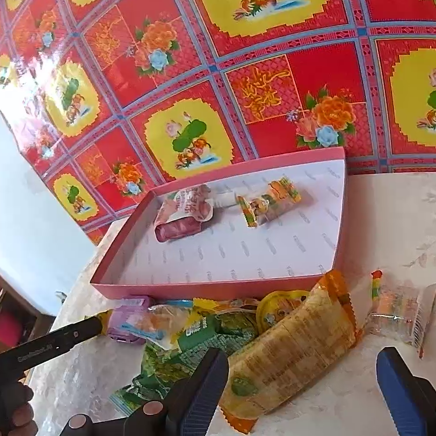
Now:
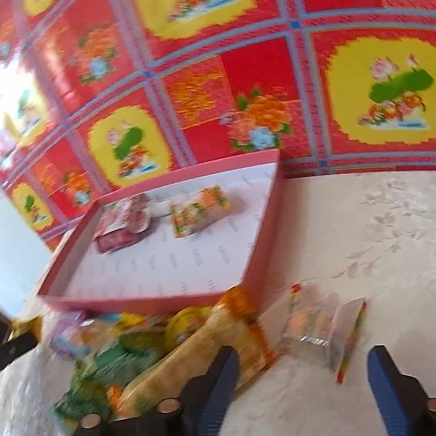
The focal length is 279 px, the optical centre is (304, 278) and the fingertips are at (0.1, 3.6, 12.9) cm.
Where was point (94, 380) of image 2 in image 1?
[175, 363]
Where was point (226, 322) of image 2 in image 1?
[326, 302]
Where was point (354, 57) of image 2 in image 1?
[415, 65]
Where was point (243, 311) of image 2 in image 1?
[337, 293]
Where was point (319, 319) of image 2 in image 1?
[403, 301]
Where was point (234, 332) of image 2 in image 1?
[331, 311]
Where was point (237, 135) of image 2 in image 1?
[303, 132]
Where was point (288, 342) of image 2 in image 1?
[376, 322]
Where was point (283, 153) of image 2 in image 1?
[347, 151]
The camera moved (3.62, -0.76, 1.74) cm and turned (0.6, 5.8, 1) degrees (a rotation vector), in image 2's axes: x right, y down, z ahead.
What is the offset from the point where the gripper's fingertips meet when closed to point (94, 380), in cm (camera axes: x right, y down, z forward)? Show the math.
Same point in image 1: (175, 363)
Lens distortion: too large to triangulate
Estimated depth ≈ 13.7 cm
Right of the camera ≈ -13.9 cm
Down from the camera ≈ 6.8 cm
From the fingertips = (right, down, depth) − fingertips = (-13.9, 6.8, 13.7) − (0.1, 3.6, 12.9) = (-14.0, 3.2, 0.8) cm
Would the fingertips close on that exact spot? no
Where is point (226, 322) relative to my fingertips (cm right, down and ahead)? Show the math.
Same point in image 1: (326, 302)
Lens distortion: small
Without the rotation = (326, 302) rotated by (-0.6, -5.8, -1) degrees = (298, 305)
Parallax in x = 298 − 226 = 72 px
Pixels from centre = 298 − 304 = -6 px
Depth = (focal length × move right − pixels from centre × move ahead) ÷ parallax = (279 × 3.62 − (-6) × 1.74) ÷ 72 = (1009.98 − (-10.44)) ÷ 72 = 1020.42 ÷ 72 = 14.2 cm
Right of the camera = (x − centre x) × depth ÷ focal length = (226 − 304) × 14.2 ÷ 279 = -4.0 cm
Down from the camera = (y − centre y) × depth ÷ focal length = (322 − 278) × 14.2 ÷ 279 = 2.2 cm
From the fingertips = (right, down, depth) − fingertips = (-4.0, 2.2, 14.2) − (0.1, 3.6, 12.9) = (-4.1, -1.4, 1.3) cm
Would the fingertips close on that exact spot? no
